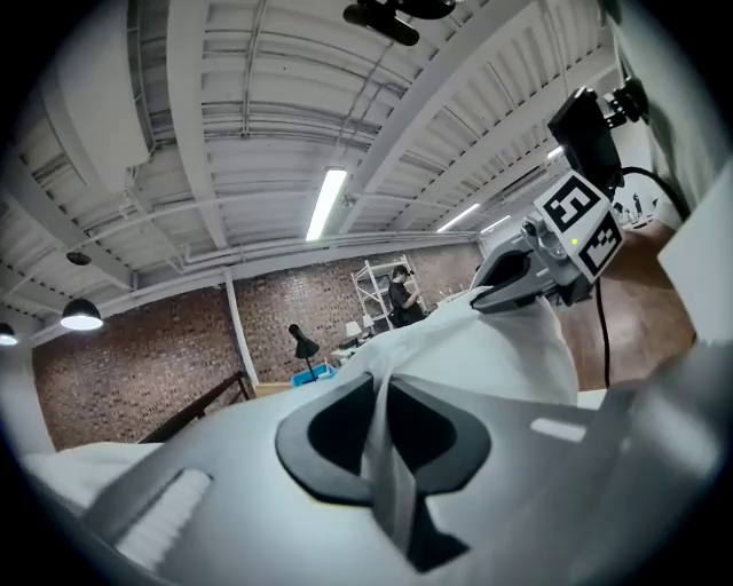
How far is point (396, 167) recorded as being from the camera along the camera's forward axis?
2282mm

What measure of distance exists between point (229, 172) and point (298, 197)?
97.3 centimetres

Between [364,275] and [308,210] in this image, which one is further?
[364,275]

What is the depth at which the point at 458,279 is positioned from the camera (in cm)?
523.3

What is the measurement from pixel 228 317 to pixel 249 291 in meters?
0.524

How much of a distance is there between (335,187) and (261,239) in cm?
194.2

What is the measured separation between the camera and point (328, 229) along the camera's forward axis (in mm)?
3140

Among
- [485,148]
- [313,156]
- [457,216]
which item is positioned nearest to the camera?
[313,156]

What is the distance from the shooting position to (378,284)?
3644 millimetres

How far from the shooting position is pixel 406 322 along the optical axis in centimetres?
216.8

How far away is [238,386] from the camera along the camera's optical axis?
1.983 meters

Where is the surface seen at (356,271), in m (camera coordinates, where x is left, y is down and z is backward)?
(0.289, -0.389, -3.535)

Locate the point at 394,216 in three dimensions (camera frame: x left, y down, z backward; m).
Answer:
(-0.543, -1.699, -3.786)

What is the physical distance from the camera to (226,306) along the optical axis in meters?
2.221

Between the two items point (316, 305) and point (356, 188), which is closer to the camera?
point (356, 188)

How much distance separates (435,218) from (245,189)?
182.34 inches

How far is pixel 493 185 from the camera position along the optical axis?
328.9 centimetres
